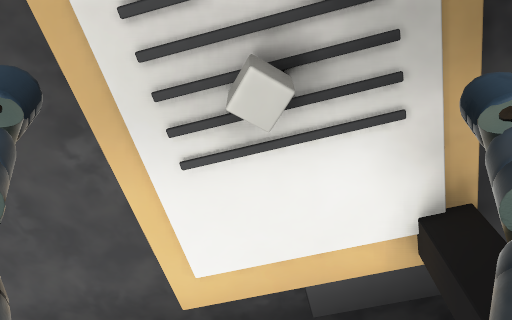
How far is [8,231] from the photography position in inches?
14.68

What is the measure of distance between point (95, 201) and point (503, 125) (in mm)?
342

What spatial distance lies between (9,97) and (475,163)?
332 mm

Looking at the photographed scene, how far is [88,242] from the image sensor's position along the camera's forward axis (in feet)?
1.248

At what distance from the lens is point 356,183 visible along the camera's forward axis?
321mm

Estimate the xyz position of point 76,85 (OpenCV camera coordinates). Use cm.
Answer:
(-13.3, -5.5, 28.3)

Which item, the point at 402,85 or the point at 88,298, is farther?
the point at 88,298

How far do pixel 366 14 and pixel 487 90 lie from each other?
0.173m

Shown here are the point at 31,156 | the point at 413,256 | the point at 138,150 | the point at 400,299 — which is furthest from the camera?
the point at 400,299

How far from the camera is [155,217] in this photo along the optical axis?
34.2cm

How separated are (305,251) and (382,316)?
0.159 metres

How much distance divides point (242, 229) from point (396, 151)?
148 millimetres

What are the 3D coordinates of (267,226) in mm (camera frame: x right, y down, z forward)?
(10, 60, 342)

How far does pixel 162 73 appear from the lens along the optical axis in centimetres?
27.5

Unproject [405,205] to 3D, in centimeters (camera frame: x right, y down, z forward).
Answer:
(13.1, 4.0, 33.3)

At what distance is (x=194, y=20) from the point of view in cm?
25.8

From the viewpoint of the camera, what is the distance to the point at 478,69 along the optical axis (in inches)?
11.06

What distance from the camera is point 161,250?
360 millimetres

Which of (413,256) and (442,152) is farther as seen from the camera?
(413,256)

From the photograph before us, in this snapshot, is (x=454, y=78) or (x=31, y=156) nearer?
(x=454, y=78)

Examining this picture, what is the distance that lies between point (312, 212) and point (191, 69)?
0.159 meters

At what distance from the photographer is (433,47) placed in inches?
10.55

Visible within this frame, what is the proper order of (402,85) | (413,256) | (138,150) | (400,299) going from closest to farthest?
(402,85) < (138,150) < (413,256) < (400,299)
